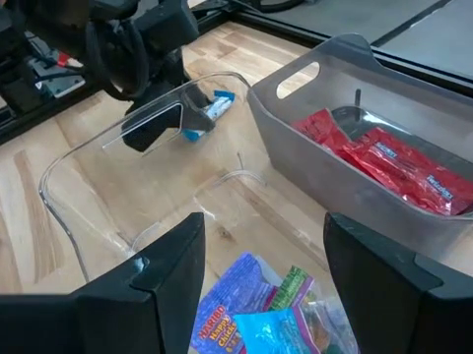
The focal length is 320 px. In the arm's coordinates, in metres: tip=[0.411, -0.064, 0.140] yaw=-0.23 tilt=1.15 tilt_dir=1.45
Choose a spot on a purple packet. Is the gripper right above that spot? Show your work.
Purple packet: at (240, 293)
Going straight down, the gripper lands at: (306, 335)
Gap right in the picture ≈ -0.043 m
Gap up in the picture ≈ 0.036 m
Picture right, in the arm's axes = (cos(yaw), sin(yaw)) = (cos(-0.23), sin(-0.23)) = (0.974, -0.228)
Picture up, in the arm's axes = (-sin(yaw), cos(yaw)) = (0.228, 0.974)
Move = gap right · picture right + gap up · picture up = -0.043 · (0.974, -0.228) + 0.036 · (0.228, 0.974) = (-0.034, 0.045) m
Goal = tip + move = (0.411, -0.064) + (-0.034, 0.045) = (0.377, -0.019) m
Distance to move = √((-0.034)² + 0.045²) = 0.056 m
Lined up (within 0.02 m)? 0.056 ≥ 0.02, so no
